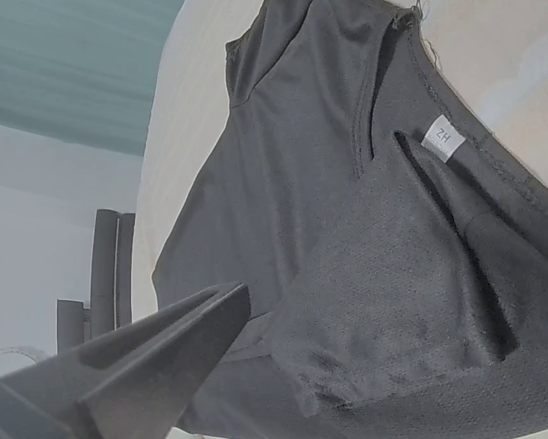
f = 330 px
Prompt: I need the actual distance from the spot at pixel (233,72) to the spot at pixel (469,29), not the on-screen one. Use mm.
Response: 315

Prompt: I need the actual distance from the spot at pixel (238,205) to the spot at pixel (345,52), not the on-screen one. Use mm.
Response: 192

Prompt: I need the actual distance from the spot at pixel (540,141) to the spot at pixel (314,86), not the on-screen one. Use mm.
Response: 176

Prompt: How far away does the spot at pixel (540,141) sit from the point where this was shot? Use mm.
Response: 98

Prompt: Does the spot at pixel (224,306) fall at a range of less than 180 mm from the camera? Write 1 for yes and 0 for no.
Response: 1

